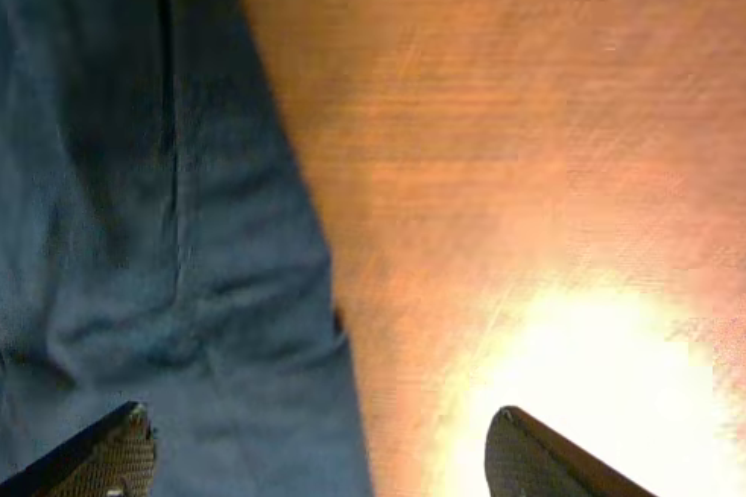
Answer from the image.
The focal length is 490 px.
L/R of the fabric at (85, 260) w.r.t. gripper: left
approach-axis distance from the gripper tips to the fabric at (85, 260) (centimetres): 9
